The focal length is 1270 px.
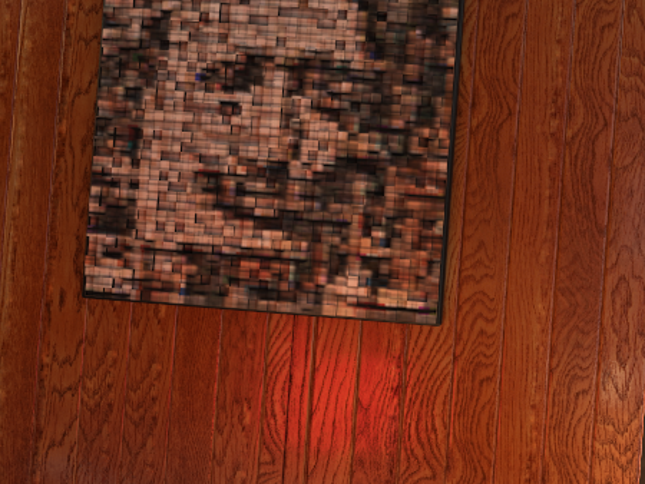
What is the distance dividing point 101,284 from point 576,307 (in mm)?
1191

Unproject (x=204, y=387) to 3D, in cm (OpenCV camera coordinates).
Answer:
(-30, 37, 328)

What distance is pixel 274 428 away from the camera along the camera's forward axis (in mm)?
3245

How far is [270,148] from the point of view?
3184 millimetres

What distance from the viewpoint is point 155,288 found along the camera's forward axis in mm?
3229

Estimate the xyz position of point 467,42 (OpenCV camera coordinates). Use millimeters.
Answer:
(363, -500, 3145)

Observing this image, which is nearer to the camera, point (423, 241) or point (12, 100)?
point (423, 241)

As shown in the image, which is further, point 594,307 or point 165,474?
point 165,474

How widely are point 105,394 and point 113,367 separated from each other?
0.07 meters

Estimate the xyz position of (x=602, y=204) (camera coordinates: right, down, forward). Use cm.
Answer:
(69, -9, 309)

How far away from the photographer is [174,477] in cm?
329

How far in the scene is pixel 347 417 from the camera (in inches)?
126

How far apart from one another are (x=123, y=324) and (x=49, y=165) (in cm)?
45

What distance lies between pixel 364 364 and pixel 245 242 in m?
0.43

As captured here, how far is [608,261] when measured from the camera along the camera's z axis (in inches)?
122

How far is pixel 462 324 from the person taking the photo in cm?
316

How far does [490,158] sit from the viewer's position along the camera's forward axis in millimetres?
3139

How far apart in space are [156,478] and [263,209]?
2.45 feet

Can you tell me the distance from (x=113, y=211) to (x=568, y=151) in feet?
3.76

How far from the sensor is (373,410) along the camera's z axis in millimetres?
3200
